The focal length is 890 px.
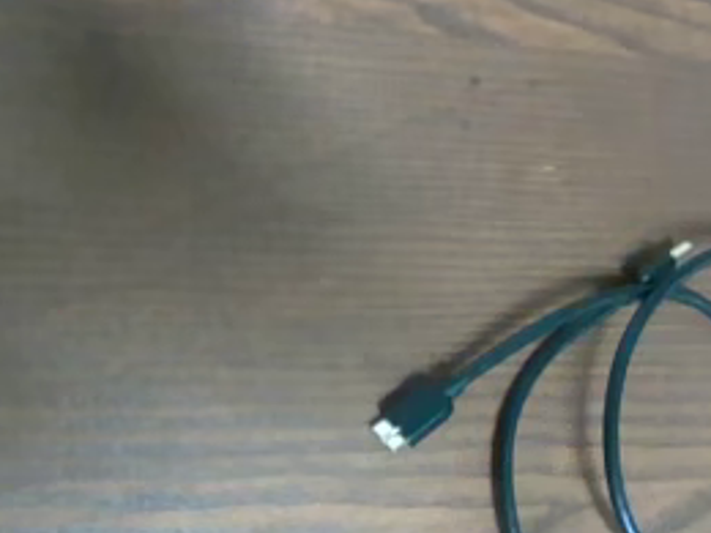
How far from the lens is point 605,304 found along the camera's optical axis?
328mm

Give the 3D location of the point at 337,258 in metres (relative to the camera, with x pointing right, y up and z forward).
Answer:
(-0.006, 0.003, 0.305)

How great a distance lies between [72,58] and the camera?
29.1 centimetres

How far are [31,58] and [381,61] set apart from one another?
0.392 ft

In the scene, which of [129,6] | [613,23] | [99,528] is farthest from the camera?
[613,23]

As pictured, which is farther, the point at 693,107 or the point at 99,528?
the point at 693,107

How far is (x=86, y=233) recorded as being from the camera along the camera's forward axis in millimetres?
279

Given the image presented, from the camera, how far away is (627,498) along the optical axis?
32.1cm

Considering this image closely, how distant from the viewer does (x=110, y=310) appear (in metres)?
0.276

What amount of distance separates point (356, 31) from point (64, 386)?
162 mm

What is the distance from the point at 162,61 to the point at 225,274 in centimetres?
7.5

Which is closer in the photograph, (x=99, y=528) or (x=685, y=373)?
(x=99, y=528)

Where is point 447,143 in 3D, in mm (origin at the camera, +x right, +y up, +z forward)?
(35, 46, 330)

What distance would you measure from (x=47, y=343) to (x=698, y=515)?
0.241 meters

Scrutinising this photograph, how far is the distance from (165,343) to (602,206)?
178mm

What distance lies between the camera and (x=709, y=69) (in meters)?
0.385

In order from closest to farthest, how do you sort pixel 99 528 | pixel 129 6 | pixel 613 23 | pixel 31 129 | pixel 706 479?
1. pixel 99 528
2. pixel 31 129
3. pixel 129 6
4. pixel 706 479
5. pixel 613 23

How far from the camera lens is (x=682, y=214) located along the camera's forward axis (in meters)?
0.361

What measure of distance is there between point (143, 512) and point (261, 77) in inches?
5.84

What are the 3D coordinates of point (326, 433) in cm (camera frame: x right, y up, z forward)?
(-0.9, -5.4, 28.9)

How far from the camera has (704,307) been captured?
0.347 metres

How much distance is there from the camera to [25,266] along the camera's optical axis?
0.271m

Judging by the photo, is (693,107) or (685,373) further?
(693,107)
